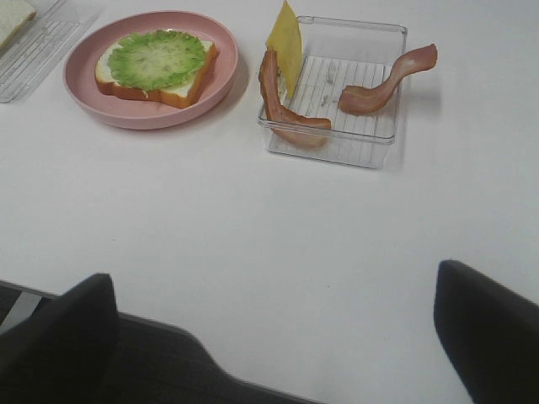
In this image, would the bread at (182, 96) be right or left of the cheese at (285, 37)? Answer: Left
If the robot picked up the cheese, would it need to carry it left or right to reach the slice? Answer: Left
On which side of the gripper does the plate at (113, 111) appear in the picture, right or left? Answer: Left
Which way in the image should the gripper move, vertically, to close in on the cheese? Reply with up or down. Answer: Up
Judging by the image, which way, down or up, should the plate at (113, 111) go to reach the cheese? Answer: Up
